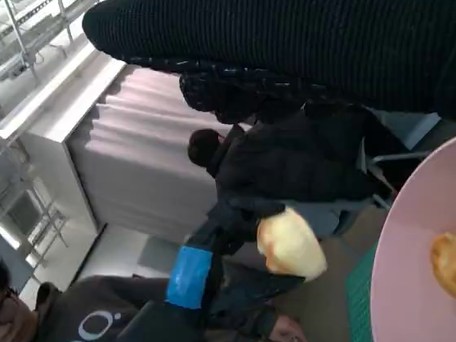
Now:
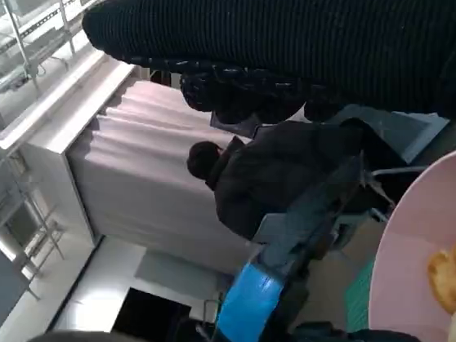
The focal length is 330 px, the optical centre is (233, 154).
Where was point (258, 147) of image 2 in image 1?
[258, 134]
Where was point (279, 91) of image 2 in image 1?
on the gripper
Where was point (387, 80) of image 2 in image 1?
on the gripper
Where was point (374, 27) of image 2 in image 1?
on the gripper
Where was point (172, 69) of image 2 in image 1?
on the gripper
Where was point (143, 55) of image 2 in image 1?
on the gripper
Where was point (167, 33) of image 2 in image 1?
on the gripper
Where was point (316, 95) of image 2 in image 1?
on the gripper
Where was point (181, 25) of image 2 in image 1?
on the gripper
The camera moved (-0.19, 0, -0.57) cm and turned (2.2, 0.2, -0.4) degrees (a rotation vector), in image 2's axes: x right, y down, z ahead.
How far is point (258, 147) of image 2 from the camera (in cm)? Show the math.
Same point in image 1: (258, 134)
Lens distortion: small
Without the rotation = (258, 134) rotated by (-2.2, -0.2, 0.4) degrees = (257, 147)
Shift in x = 257 - 258 = -1 px, too small to triangulate
Estimated depth ≈ 113.9 cm
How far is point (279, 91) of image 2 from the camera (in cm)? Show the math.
Same point in image 1: it moves with the camera, so can't triangulate
Estimated depth ≈ 7.9 cm
